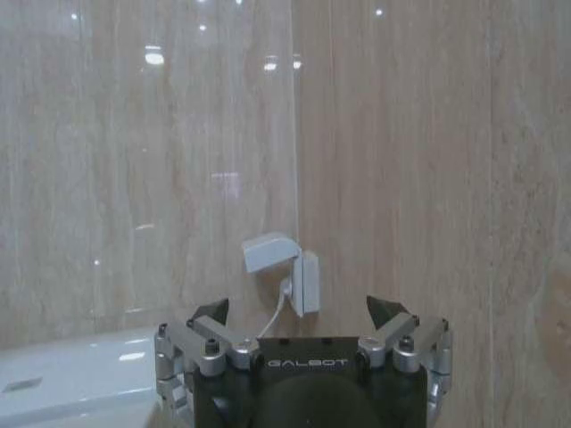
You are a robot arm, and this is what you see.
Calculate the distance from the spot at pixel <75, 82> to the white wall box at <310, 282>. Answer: My estimate is 0.545 m.
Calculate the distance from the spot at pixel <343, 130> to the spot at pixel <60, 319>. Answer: My estimate is 0.572 m.
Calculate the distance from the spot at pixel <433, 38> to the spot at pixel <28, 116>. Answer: My estimate is 0.679 m.
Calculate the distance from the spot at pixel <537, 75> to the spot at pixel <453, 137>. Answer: My estimate is 0.062 m.
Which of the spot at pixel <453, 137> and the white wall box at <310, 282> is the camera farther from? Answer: The white wall box at <310, 282> is the farther one.
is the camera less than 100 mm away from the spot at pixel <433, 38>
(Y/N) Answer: N
